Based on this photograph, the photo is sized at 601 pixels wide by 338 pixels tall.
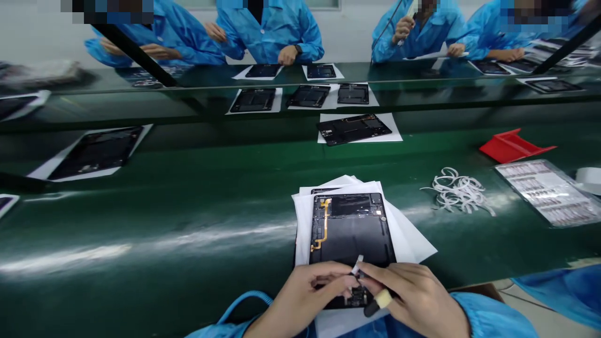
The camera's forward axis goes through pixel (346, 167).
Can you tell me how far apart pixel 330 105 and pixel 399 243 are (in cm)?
64.6

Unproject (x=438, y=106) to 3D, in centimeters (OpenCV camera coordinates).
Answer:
(54.6, -48.6, 87.4)

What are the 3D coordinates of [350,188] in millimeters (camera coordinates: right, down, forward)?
(8, 67, 353)

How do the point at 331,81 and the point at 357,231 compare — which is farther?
the point at 331,81

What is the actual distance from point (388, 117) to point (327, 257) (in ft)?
1.947

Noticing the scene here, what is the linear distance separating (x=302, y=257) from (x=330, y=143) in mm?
385

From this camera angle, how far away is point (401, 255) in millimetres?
276

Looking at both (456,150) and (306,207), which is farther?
(456,150)

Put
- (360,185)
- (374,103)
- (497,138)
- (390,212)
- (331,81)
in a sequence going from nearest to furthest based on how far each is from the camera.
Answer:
(390,212) < (360,185) < (497,138) < (374,103) < (331,81)

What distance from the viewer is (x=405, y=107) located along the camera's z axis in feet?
2.344

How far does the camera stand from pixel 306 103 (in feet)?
2.027

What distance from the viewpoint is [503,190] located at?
1.265 ft

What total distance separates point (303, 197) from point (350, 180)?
12.1 centimetres

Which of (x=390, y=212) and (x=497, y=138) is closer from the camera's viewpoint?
(x=390, y=212)

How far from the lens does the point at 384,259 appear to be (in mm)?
267

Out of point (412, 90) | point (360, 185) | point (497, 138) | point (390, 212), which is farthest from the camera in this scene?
point (412, 90)

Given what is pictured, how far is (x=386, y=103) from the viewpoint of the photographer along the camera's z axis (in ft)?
3.185

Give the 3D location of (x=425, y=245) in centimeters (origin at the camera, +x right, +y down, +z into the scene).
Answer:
(15.9, 20.7, 29.7)

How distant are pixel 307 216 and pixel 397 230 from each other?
190 mm

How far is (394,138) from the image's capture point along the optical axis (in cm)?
49.3

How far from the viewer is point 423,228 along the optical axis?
0.319 metres

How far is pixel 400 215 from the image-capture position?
32.6cm

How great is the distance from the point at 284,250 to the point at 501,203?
52.0 centimetres
